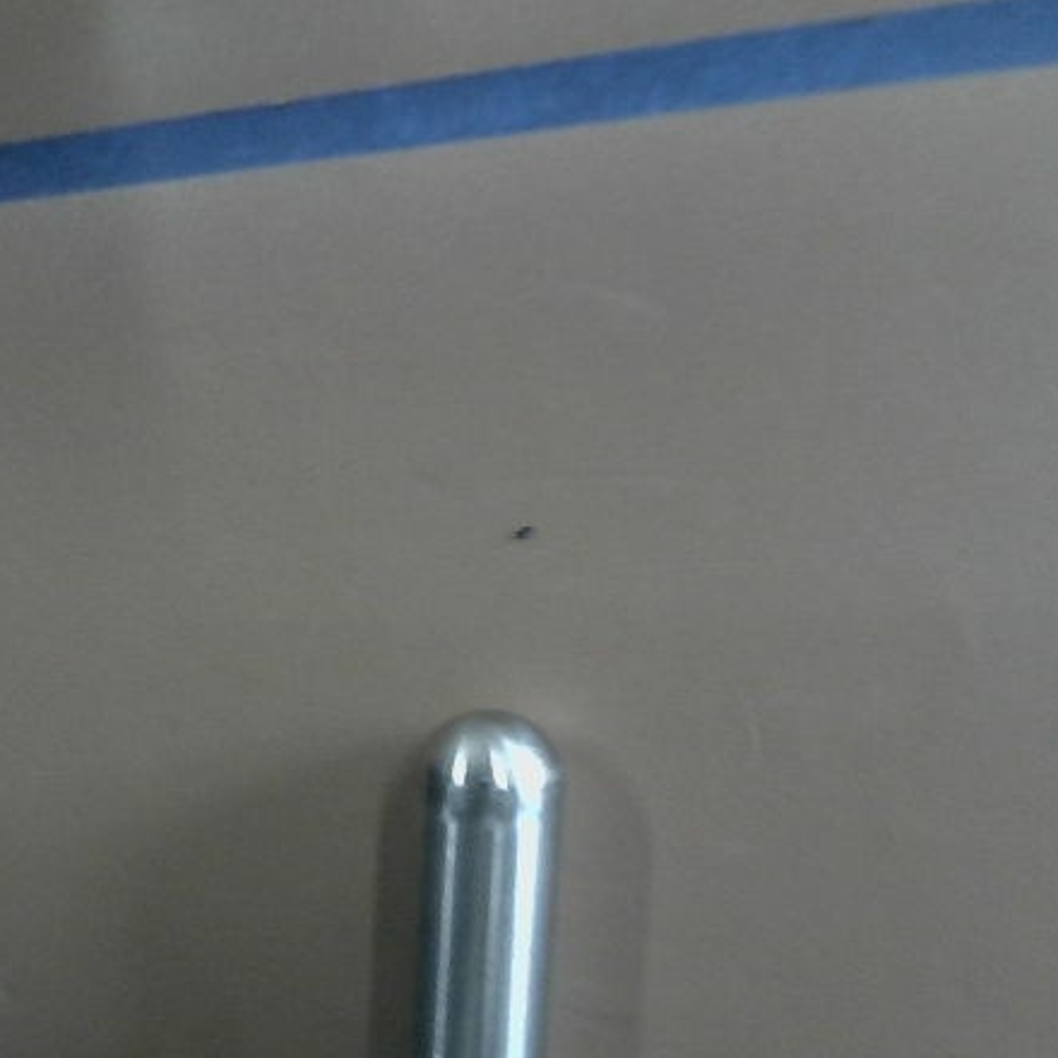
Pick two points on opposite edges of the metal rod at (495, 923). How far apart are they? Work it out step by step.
True span ≈ 2.2 cm
Opposite edges: (424, 921), (549, 926)
Span in the image = √((549 - 424)² + (926 - 921)²) = 125 px
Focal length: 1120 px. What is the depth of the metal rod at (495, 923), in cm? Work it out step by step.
Depth = focal length · true span / span in the image = 1120 · 2.2 / 125 = 19.7 cm
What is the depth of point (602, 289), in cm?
17.4
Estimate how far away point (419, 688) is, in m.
0.193
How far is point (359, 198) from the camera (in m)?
0.182
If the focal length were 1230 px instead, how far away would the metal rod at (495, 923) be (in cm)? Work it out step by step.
Depth = focal length · true span / span in the image = 1230 · 2.2 / 125 = 21.6 cm
